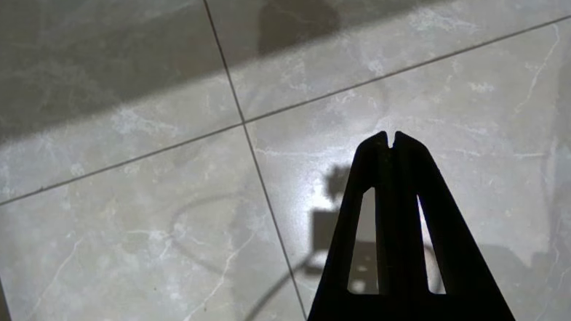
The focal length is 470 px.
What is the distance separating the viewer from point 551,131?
1.973 ft

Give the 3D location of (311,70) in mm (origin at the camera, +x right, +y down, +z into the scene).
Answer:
(38, -124, 660)

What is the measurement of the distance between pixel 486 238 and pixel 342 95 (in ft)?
0.90

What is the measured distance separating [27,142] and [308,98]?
1.288 ft

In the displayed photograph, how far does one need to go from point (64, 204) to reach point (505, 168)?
0.60 meters

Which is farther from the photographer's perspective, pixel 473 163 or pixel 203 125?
pixel 203 125

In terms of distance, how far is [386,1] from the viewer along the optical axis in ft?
2.15

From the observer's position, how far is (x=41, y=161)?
702 mm

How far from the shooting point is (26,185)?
2.303ft

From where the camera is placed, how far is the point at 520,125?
0.61 metres

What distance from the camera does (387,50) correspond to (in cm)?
64.7

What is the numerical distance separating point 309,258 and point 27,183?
0.40 meters

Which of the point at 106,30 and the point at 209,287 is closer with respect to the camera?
the point at 209,287

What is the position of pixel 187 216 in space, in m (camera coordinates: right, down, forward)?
(-0.130, 0.077, 0.662)

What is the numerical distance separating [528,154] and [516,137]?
0.03m

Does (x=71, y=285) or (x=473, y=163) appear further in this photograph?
(x=71, y=285)

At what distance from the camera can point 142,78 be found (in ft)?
2.27

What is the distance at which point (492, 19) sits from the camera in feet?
2.07

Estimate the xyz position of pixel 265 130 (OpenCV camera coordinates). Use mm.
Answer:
(-25, -40, 659)

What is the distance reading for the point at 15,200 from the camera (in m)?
0.70

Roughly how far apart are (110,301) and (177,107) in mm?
276
